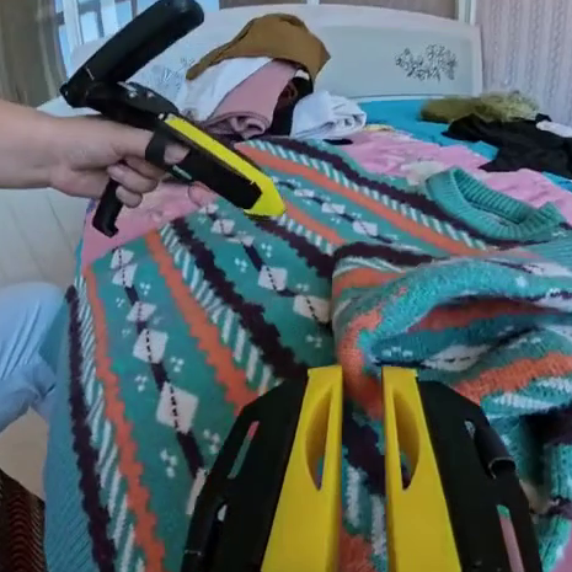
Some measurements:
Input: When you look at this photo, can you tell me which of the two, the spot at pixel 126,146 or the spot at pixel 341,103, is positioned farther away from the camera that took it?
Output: the spot at pixel 341,103
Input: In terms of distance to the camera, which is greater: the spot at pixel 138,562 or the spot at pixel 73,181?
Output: the spot at pixel 73,181
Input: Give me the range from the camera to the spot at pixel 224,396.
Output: approx. 205 mm
